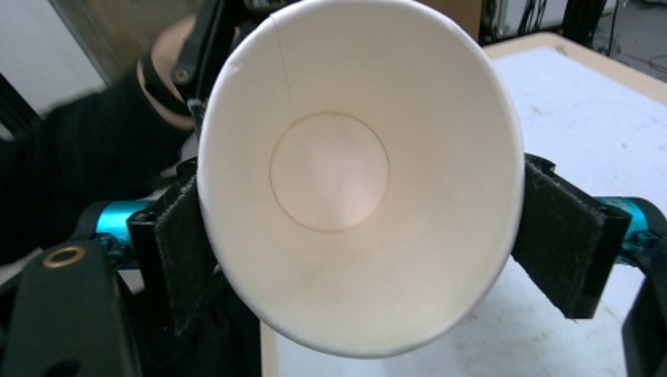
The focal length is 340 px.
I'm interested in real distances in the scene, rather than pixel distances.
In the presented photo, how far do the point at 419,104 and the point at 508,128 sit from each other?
0.084ft

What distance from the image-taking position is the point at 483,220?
9.3 cm

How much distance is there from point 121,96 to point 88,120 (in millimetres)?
51

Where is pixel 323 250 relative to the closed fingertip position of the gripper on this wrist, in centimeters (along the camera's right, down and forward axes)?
(-1.2, 1.5, 0.3)

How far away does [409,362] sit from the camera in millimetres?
260

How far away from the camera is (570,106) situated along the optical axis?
0.460m

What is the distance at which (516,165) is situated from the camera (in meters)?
0.086

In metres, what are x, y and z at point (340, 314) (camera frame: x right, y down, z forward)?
(0.002, 0.034, 0.092)

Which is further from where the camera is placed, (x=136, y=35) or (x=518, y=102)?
(x=136, y=35)

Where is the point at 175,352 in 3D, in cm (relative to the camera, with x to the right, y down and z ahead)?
(-19.5, 20.4, 42.1)

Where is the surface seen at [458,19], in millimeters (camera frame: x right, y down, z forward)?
(689, -928, 1870)

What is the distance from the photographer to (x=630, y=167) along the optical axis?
1.181 ft

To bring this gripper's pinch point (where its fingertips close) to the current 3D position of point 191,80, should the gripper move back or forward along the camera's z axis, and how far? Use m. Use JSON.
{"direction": "forward", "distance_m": 0.033}

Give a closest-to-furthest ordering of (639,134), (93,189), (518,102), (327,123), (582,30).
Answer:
1. (327,123)
2. (93,189)
3. (639,134)
4. (518,102)
5. (582,30)

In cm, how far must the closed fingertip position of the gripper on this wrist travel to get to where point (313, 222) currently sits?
2.3

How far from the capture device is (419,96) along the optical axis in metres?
0.098

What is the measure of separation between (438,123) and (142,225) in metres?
0.080

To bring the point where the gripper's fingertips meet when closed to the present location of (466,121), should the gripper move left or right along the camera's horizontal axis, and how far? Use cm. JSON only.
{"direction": "right", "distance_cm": 2.8}

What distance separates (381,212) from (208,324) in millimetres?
403

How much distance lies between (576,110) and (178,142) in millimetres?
485

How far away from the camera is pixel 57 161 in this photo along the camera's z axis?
12.41 inches

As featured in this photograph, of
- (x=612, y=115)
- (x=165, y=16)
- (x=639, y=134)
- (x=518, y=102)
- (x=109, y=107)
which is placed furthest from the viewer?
(x=165, y=16)

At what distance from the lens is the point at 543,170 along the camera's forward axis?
0.088 metres

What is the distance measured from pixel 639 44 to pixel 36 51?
347.1 centimetres

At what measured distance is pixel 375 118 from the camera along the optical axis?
0.117 m

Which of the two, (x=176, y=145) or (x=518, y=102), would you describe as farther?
(x=518, y=102)

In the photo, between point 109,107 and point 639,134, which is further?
point 639,134
